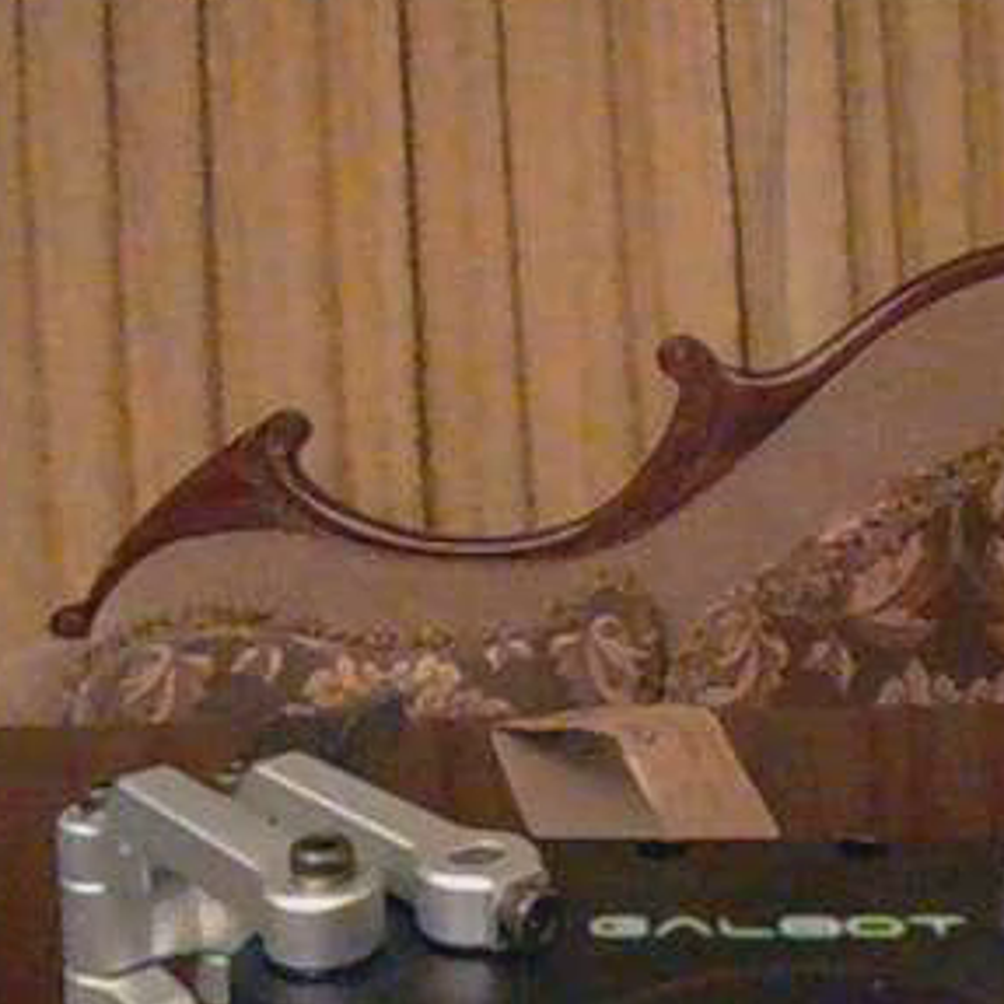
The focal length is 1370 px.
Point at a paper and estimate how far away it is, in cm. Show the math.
Position in the image: (627, 771)
Edges: (505, 773), (743, 773)
Apparent size = 743 - 505 = 238 px
Physical size ≈ 8.7 cm
Depth = focal length · physical size / apparent size = 1370 · 8.7 / 238 = 50.1 cm
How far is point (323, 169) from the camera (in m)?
2.39
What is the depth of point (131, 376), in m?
2.45
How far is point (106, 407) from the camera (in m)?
2.46
